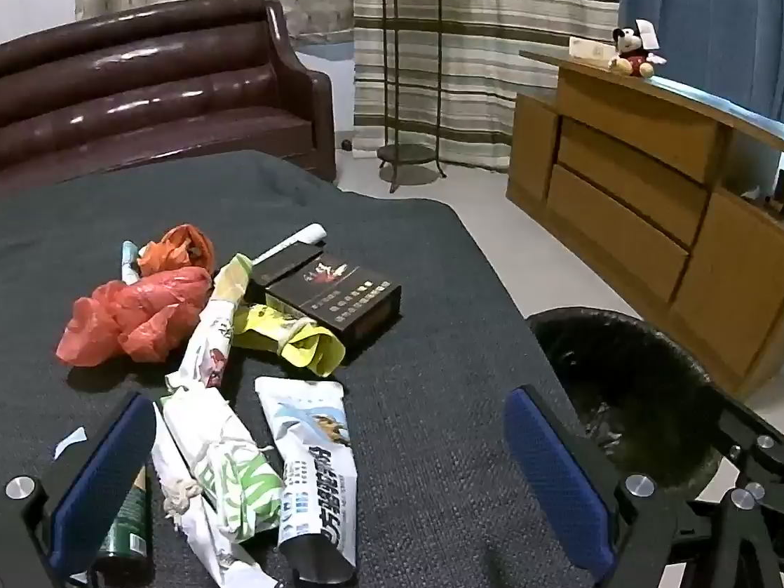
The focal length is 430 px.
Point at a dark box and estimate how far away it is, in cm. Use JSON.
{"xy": [347, 296], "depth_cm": 23.1}
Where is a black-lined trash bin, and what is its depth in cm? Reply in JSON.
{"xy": [643, 401], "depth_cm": 34.0}
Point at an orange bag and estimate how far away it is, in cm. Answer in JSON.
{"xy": [144, 318], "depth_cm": 21.1}
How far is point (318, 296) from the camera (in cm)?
23.2
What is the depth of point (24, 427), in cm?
17.6
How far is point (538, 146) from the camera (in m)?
1.416
